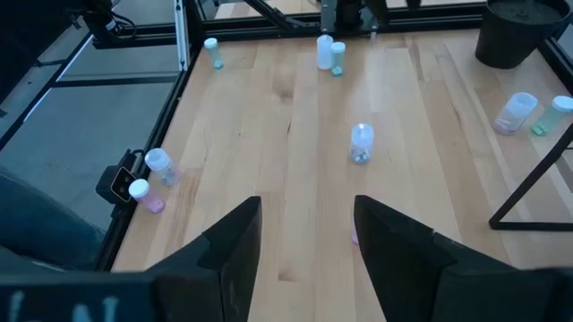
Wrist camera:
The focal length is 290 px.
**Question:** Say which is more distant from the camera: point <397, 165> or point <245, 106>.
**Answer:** point <245, 106>

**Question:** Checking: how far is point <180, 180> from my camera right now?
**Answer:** 18.7 inches

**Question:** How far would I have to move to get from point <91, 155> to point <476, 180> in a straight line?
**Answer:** 76.4 inches

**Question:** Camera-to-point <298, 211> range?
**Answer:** 16.5 inches

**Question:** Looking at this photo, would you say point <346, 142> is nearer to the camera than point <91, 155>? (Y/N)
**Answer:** Y

